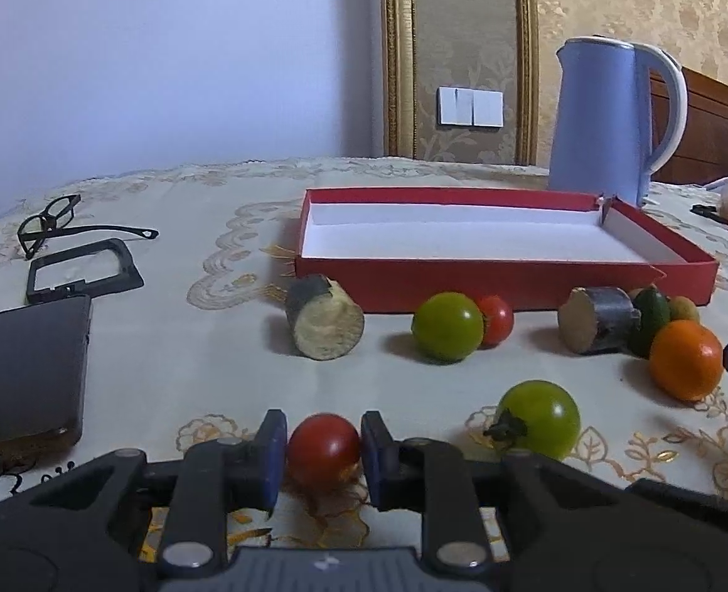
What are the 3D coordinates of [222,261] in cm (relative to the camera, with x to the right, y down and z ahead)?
(-10.9, -2.7, 35.1)

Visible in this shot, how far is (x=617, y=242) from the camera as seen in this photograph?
41.4 centimetres

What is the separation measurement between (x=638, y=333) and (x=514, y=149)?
99.8cm

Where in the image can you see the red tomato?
(324, 448)

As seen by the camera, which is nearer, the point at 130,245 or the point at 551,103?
the point at 130,245

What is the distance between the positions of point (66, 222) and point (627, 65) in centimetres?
73.1

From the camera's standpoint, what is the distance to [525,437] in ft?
0.49

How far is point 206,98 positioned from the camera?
0.96 meters

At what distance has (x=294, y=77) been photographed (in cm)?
100.3

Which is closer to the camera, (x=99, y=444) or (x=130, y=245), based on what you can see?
(x=99, y=444)

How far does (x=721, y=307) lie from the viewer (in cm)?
28.9

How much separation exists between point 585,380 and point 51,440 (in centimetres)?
24.2

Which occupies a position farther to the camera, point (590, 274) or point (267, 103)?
point (267, 103)

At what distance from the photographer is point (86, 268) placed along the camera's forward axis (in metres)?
0.34

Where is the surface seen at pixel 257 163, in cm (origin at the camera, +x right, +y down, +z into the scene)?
(-18.2, -23.2, 77.7)

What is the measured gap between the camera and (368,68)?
3.390ft

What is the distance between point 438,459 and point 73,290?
298mm

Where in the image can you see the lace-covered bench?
(214,362)

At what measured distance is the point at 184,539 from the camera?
0.205ft
